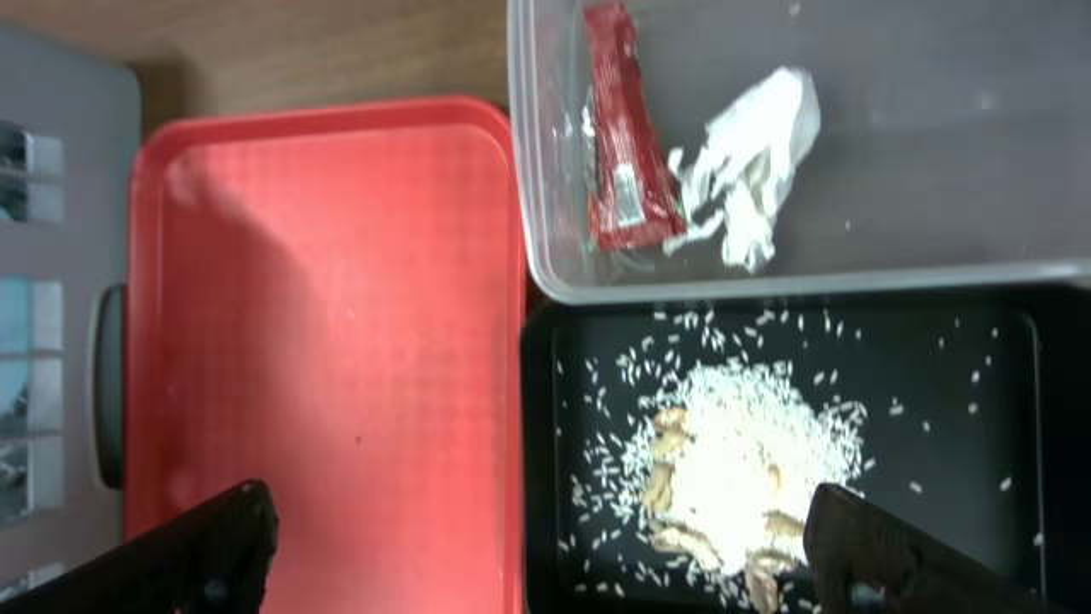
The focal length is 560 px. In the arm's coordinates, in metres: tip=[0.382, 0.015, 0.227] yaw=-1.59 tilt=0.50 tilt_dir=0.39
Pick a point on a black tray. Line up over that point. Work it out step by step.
Black tray: at (982, 446)
Going straight down, the gripper lands at: (626, 378)
Gap right in the image ≈ 0.181 m
Gap up in the image ≈ -0.030 m
Image right, in the arm's axes = (cos(yaw), sin(yaw)) = (cos(-1.59), sin(-1.59)) = (-0.019, -1.000)
Image up, in the arm's axes = (-sin(yaw), cos(yaw)) = (1.000, -0.019)
Move = gap right × image right + gap up × image up = 0.181 × (-0.019, -1.000) + (-0.030) × (1.000, -0.019) = (-0.033, -0.180) m
New position = tip + move = (0.382, 0.015) + (-0.033, -0.180) = (0.349, -0.165) m
Distance to move = √((-0.033)² + (-0.180)²) = 0.183 m
Already lined up (within 0.02 m)? 0.183 ≥ 0.02, so no
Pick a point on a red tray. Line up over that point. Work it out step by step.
Red tray: at (328, 270)
Going straight down, the gripper lands at: (626, 378)
Gap right in the image ≈ -0.199 m
Gap up in the image ≈ 0.066 m
Image right, in the arm's axes = (cos(yaw), sin(yaw)) = (cos(-1.59), sin(-1.59)) = (-0.019, -1.000)
Image up, in the arm's axes = (-sin(yaw), cos(yaw)) = (1.000, -0.019)
Move = gap right × image right + gap up × image up = -0.199 × (-0.019, -1.000) + 0.066 × (1.000, -0.019) = (0.070, 0.198) m
New position = tip + move = (0.382, 0.015) + (0.070, 0.198) = (0.452, 0.213) m
Distance to move = √(0.070² + 0.198²) = 0.210 m
Already lined up (within 0.02 m)? 0.210 ≥ 0.02, so no
